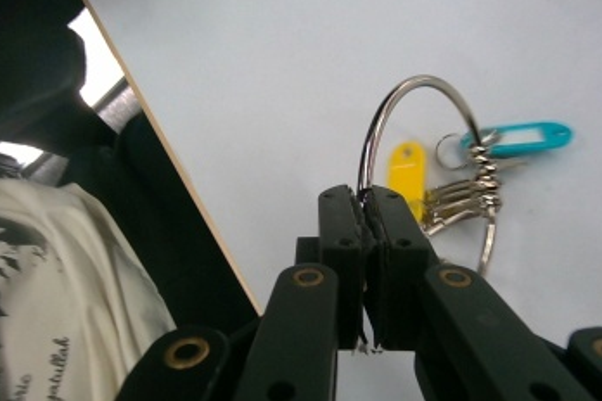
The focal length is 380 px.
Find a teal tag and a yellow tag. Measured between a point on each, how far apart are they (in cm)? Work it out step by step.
Teal tag: pixel (521, 137), depth ≈ 18.5 cm
Yellow tag: pixel (407, 170), depth ≈ 18.7 cm
Difference across the image ≈ 5.8 cm
Depth difference = 18.7 - 18.5 = 0.2 cm
Total distance = √(difference across the image² + depth difference²) = √(5.8² + 0.2²) = 5.8 cm
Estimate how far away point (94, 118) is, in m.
0.49
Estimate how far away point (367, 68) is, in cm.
22.2
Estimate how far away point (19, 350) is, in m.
0.27
